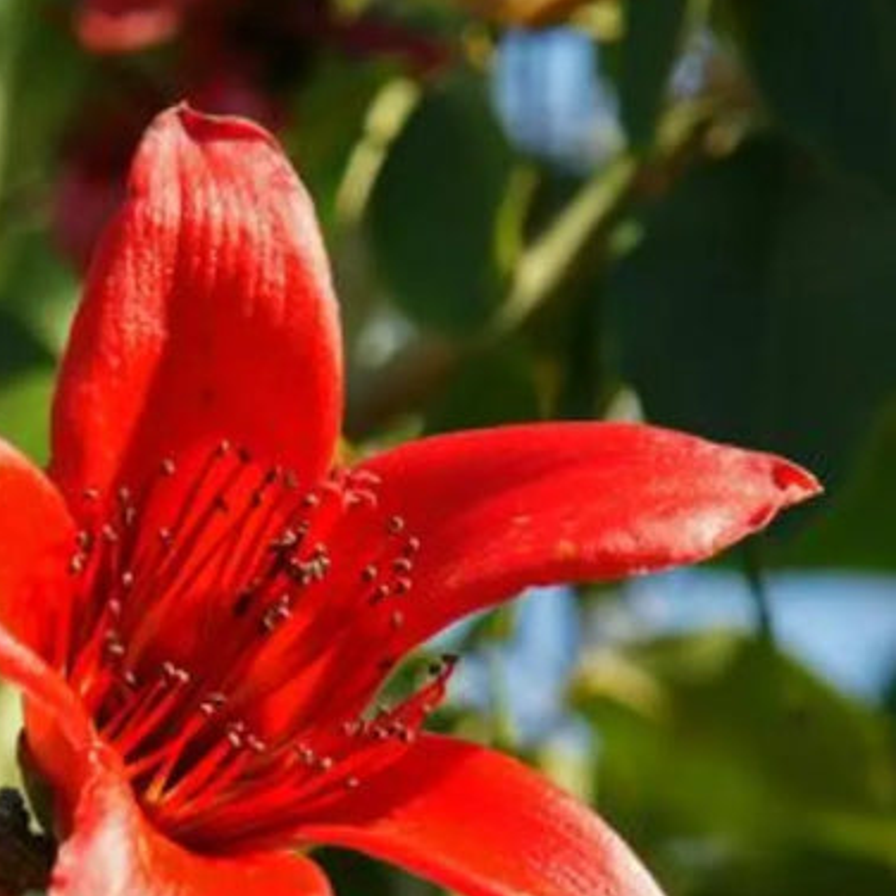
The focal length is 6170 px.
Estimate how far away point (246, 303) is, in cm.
69.7
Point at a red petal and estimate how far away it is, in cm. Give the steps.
Pixel: (568, 508)
Edges: (387, 513), (811, 480)
Apparent size = sqrt((811 - 387)^2 + (513 - 480)^2) = 425 px
Physical size: about 4.6 cm
Distance from the camera = focal length * physical size / apparent size = 6170 * 4.6 / 425 = 66.8 cm
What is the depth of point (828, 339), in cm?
83.0
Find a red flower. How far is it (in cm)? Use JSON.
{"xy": [260, 611], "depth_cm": 69.3}
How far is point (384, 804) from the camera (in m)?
0.658
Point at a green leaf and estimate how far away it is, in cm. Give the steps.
Pixel: (442, 206)
Edges: (432, 325), (456, 75)
Apparent size = sqrt((456 - 432)^2 + (325 - 75)^2) = 251 px
Physical size: about 3.6 cm
Distance from the camera = focal length * physical size / apparent size = 6170 * 3.6 / 251 = 88.5 cm
